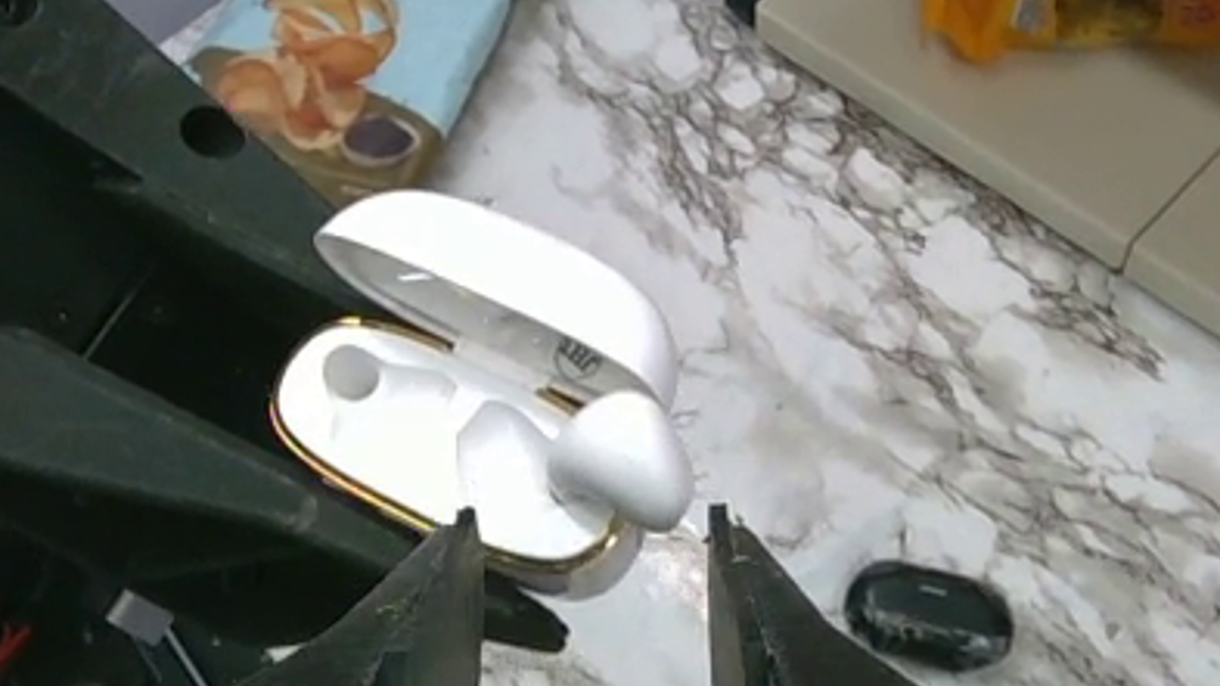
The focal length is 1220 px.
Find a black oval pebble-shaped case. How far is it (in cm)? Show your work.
Location: (929, 613)
Edge pixels: (846, 593), (1010, 639)
Apparent size = sqrt((1010 - 846)^2 + (639 - 593)^2) = 170 px
Actual size: about 6.6 cm
Depth = focal length * actual size / apparent size = 1220 * 6.6 / 170 = 47.4 cm
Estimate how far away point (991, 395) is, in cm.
54.8
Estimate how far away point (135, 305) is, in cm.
20.2
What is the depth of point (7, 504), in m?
0.177
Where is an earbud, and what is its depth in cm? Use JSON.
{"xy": [610, 454], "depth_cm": 14.7}
